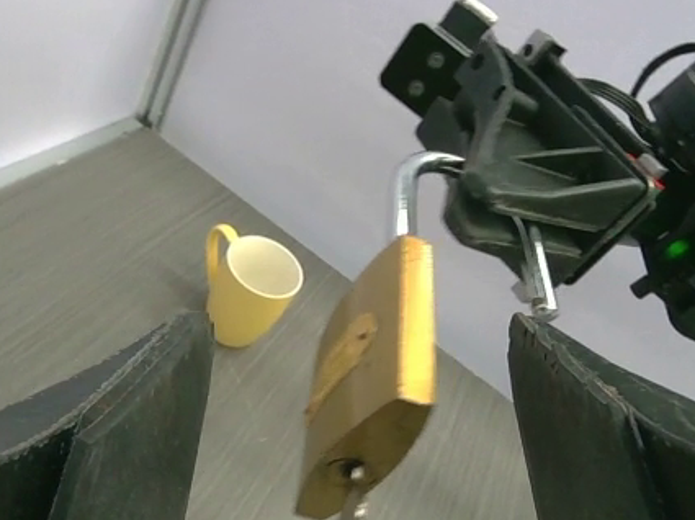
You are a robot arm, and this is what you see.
From where this photo was taken, how far away is the spot at pixel <36, 319>, in metres? Digits only.
0.607
Estimate the camera's range to the spot at pixel <661, 270>. Report lengths in metres. Digits only.
0.330
Work out how far the spot at pixel <599, 64> is from the camera's viewpoint. Report lengths in metres. Digits only.
0.661
